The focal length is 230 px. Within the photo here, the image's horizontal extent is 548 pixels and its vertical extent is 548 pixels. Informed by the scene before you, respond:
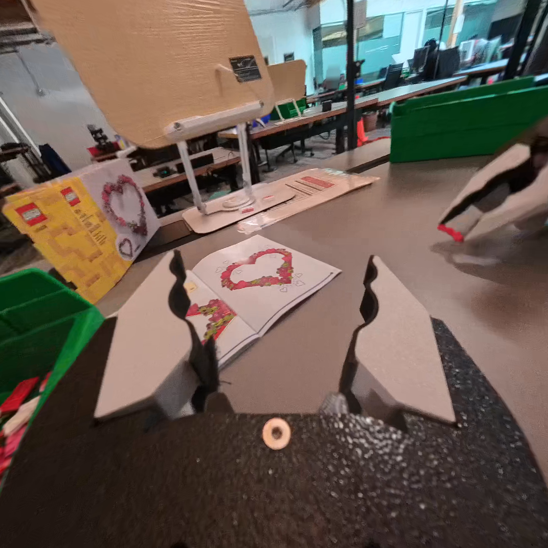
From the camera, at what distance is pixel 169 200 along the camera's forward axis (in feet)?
5.283

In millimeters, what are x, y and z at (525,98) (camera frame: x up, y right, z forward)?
(300, 429, 392)

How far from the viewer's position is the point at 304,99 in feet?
6.079

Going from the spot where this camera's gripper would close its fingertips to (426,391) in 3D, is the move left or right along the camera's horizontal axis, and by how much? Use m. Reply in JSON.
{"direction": "right", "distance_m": 0.041}

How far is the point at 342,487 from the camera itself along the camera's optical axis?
1.67 inches

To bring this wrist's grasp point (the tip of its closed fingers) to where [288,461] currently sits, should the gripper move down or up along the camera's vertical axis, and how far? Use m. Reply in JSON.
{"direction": "down", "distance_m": 0.052}

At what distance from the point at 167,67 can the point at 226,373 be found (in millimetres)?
439

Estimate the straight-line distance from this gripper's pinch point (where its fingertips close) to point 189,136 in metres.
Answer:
0.334

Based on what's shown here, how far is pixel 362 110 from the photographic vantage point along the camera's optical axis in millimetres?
1900

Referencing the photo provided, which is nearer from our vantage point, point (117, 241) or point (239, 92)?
point (117, 241)

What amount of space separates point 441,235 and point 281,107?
201.7cm

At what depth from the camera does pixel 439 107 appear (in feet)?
1.439

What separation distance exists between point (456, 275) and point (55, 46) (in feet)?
25.224

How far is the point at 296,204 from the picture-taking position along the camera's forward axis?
454mm

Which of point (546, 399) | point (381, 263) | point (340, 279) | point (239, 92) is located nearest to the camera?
point (381, 263)

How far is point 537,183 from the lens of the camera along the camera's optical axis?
0.683ft

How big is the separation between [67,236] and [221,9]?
0.458 m

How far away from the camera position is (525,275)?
0.710 feet

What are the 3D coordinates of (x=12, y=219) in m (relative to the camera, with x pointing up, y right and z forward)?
(0.055, -0.266, 0.233)

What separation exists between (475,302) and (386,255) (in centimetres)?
10.0

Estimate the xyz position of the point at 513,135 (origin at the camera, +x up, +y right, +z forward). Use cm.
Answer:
(26.0, 45.0, 43.1)

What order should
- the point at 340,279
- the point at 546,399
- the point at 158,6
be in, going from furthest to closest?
the point at 158,6 > the point at 340,279 > the point at 546,399

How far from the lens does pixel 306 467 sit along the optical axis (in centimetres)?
4.5

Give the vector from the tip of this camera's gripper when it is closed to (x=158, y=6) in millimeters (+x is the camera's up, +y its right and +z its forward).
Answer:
(374, -168, 182)

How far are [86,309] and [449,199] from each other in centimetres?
49.3

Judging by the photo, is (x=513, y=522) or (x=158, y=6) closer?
(x=513, y=522)
